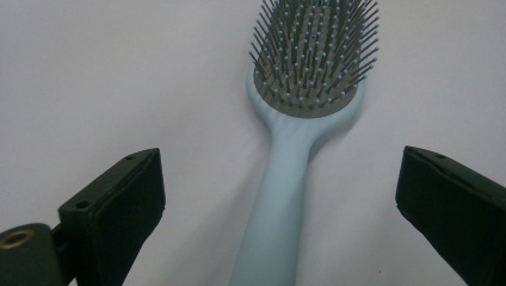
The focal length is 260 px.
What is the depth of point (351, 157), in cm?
15.1
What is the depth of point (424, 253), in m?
0.128
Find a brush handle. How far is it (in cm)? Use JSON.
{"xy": [266, 262], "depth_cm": 11.6}
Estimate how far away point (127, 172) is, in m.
0.073
